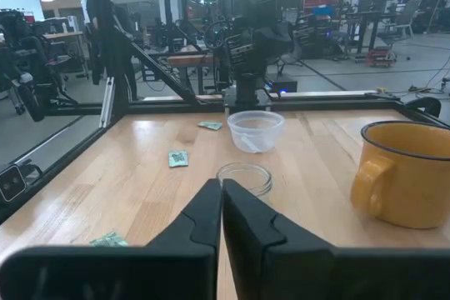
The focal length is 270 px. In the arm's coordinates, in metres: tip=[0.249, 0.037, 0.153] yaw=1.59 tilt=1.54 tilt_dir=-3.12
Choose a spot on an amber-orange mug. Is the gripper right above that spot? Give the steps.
Amber-orange mug: pixel (407, 184)
Going straight down, the gripper lands: below the picture
Offset right in the picture ≈ 0.203 m
Offset up in the picture ≈ 0.150 m
Picture right, in the arm's axes = (cos(yaw), sin(yaw)) = (cos(1.59), sin(1.59)) = (-0.019, 1.000)
Picture up, in the arm's axes = (-sin(yaw), cos(yaw)) = (-1.000, -0.019)
Move = offset right * picture right + offset up * picture up = 0.203 * (-0.019, 1.000) + 0.150 * (-1.000, -0.019) = (-0.154, 0.200) m
Target = tip + move = (0.249, 0.037) + (-0.154, 0.200) = (0.095, 0.237) m
Distance to move = sqrt((-0.154)^2 + 0.200^2) = 0.252 m
Lined up (within 0.02 m)? 0.252 >= 0.02, so no
